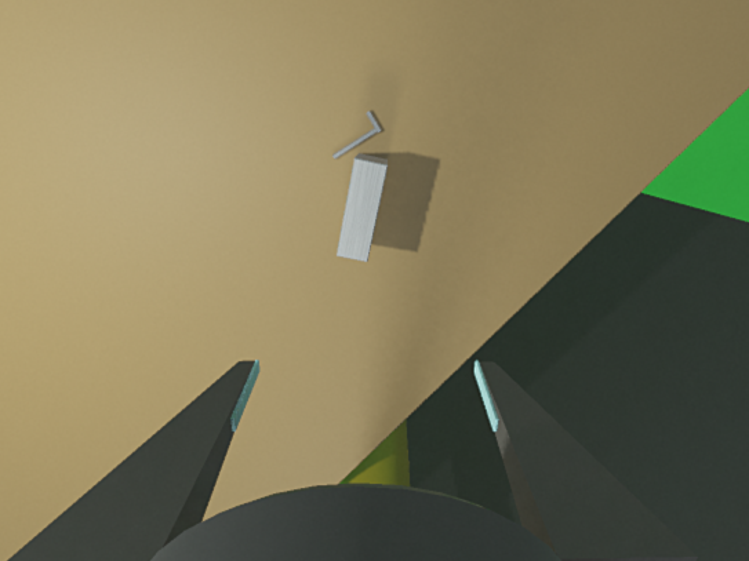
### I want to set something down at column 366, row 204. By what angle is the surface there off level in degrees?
0 deg

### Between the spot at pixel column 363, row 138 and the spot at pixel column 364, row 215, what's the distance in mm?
70 mm

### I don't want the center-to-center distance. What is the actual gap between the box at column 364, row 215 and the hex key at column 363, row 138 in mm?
6 mm

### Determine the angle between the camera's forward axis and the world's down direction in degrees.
21 deg

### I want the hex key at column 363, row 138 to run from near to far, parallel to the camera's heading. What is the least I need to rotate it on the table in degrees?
54 deg

